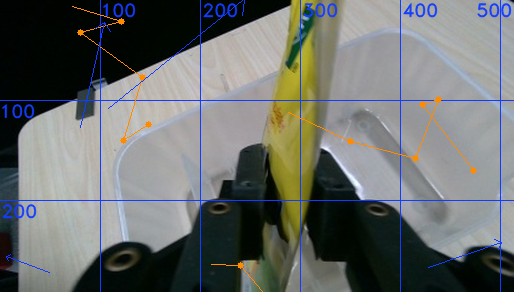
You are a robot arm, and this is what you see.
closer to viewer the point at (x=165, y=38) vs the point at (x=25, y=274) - The point at (x=25, y=274).
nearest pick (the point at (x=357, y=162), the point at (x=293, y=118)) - The point at (x=293, y=118).
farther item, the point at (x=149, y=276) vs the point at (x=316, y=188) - The point at (x=316, y=188).
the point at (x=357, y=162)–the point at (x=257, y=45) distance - 191 millimeters.
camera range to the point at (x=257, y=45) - 335 millimeters.
